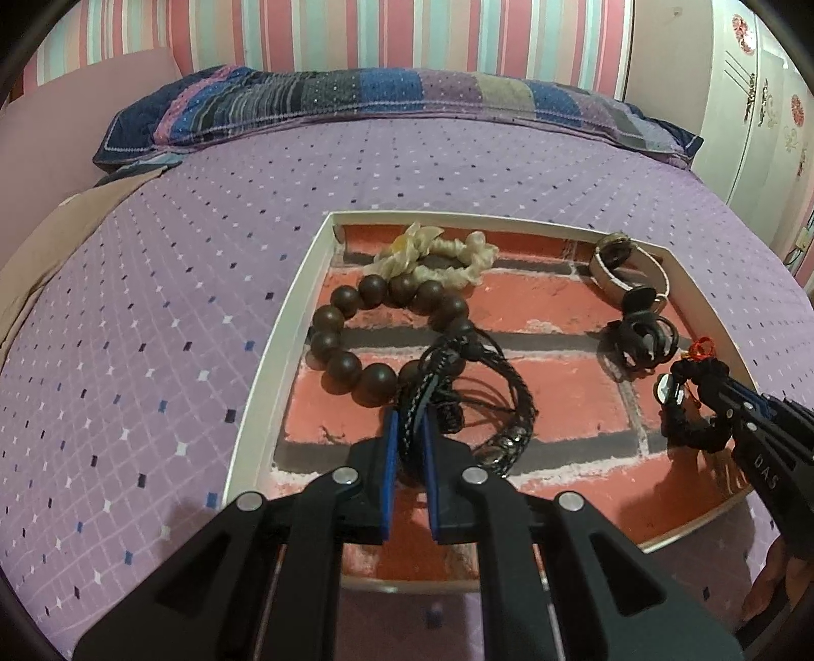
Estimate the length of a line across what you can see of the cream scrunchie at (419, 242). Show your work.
Physical span ≈ 7.9 cm
Edges: (384, 249), (493, 263)
Span in pixels = √((493 - 384)² + (263 - 249)²) = 110 px
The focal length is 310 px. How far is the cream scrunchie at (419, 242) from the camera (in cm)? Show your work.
Distance from the camera = focal length × physical span / span in pixels = 310 × 7.9 / 110 = 22.3 cm
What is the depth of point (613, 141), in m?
0.720
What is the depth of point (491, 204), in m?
0.315
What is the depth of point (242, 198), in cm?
35.1
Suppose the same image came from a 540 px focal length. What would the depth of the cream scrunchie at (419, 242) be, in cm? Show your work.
Distance from the camera = focal length × physical span / span in pixels = 540 × 7.9 / 110 = 38.8 cm
